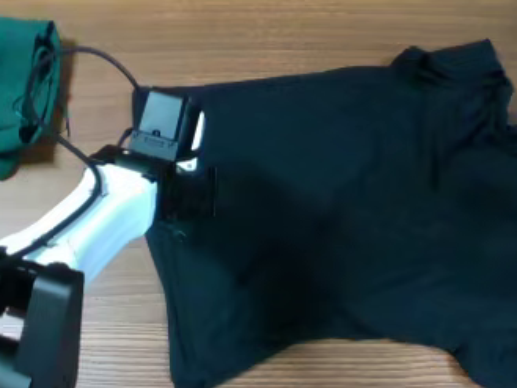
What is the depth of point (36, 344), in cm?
48.0
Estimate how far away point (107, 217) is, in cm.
57.5
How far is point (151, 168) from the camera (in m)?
0.654
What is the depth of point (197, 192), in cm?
84.2
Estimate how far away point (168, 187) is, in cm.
67.2
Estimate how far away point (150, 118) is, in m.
0.719
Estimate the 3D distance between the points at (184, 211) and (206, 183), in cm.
4.2
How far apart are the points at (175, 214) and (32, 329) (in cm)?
38.7
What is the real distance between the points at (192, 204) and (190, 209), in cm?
0.6
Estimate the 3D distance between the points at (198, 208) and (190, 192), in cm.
3.0
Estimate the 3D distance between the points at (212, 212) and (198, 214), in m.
0.017
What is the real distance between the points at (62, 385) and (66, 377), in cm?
0.7
